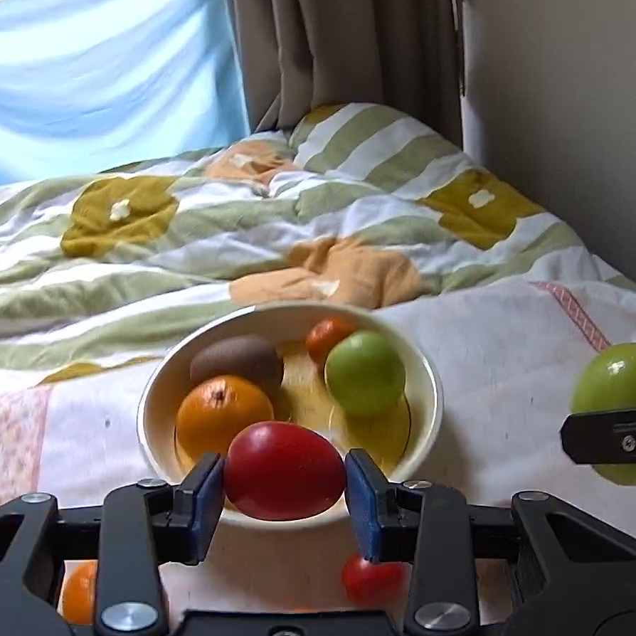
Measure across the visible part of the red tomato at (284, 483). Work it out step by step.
True span ≈ 2.7 cm
Edges: (284, 422), (284, 520)
Apparent span = 520 − 422 = 98 px
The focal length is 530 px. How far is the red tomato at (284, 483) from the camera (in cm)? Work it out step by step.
Distance = focal length × true span / apparent span = 530 × 2.7 / 98 = 14.6 cm
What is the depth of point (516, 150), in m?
1.192
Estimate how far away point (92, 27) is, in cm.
122.5
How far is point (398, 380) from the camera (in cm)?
33.5
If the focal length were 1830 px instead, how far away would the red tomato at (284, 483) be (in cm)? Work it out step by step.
Distance = focal length × true span / apparent span = 1830 × 2.7 / 98 = 50.4 cm
